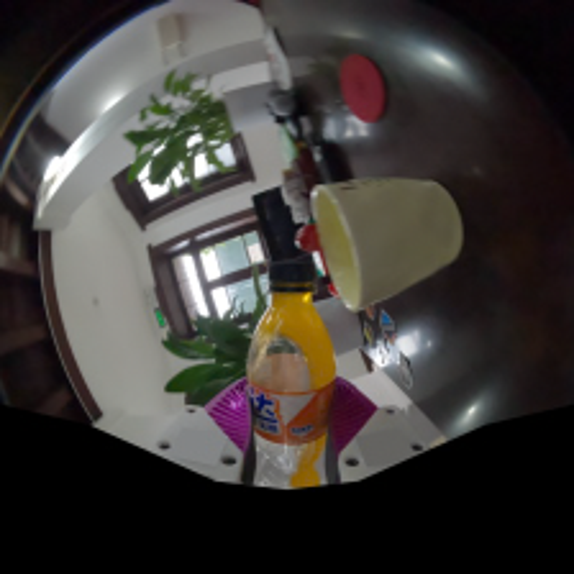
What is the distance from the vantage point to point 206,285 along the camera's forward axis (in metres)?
3.984

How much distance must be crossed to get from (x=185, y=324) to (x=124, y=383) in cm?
186.4

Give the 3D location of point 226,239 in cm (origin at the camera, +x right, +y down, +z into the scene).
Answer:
(-112.1, -84.0, 391.4)

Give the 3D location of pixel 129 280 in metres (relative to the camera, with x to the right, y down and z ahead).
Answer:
(-2.724, -0.088, 3.123)

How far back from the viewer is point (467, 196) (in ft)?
0.356

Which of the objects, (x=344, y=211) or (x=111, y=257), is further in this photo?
(x=111, y=257)

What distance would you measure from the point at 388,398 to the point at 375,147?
4.188 ft

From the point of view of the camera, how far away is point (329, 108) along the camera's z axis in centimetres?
26.6

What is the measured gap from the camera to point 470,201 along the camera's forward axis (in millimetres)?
108

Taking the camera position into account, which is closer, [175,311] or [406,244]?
[406,244]

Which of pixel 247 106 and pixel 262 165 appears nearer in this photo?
pixel 247 106

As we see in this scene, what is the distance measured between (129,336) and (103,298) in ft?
2.403

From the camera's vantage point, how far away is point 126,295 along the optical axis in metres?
2.926

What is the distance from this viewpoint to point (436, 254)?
0.449 ft

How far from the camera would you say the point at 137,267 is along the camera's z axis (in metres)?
3.461

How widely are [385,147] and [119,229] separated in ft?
14.108

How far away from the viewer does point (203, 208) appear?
3460 millimetres

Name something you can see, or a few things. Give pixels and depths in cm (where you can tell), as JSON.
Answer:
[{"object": "orange drink bottle", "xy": [290, 385]}, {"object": "pale wall", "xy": [108, 306], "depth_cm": 238.0}, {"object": "window", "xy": [219, 257]}, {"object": "pale yellow-green cup", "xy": [388, 237], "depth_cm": 12.7}, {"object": "leafy green plant", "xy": [180, 129], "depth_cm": 54.1}]
